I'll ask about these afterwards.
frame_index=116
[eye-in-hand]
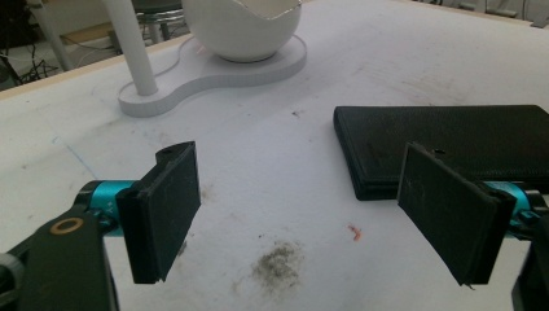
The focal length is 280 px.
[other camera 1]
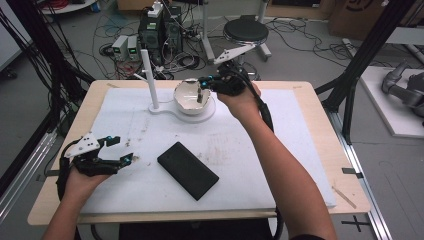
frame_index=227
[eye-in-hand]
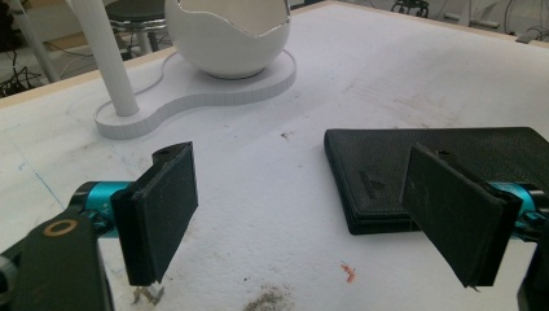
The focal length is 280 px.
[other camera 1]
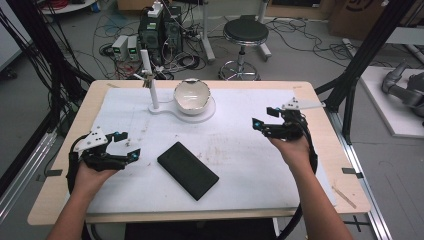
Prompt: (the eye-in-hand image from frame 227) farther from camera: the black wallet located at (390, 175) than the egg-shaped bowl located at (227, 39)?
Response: No.

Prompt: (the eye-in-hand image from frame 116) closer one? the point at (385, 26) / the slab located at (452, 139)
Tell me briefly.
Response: The slab located at (452, 139) is closest.

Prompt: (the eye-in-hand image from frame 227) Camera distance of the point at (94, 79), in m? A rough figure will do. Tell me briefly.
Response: 0.35 metres or so.

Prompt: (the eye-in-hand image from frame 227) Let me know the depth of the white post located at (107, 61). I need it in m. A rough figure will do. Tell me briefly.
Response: It's about 0.23 metres away.

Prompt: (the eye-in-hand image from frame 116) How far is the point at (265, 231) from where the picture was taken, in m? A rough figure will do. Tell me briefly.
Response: 0.18 metres.

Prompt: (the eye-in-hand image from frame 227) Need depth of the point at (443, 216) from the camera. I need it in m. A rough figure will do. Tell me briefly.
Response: The depth is 0.08 metres.

